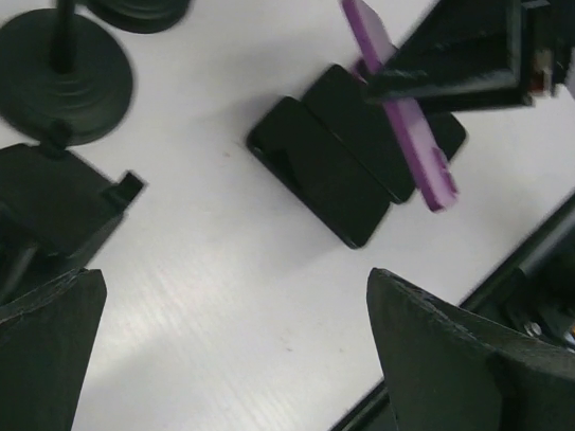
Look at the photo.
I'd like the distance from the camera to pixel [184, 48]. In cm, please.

40.4 cm.

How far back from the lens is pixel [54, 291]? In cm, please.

11.1 cm.

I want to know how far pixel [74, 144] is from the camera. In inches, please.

13.1 in.

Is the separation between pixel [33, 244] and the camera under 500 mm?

Yes.

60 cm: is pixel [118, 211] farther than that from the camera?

No.

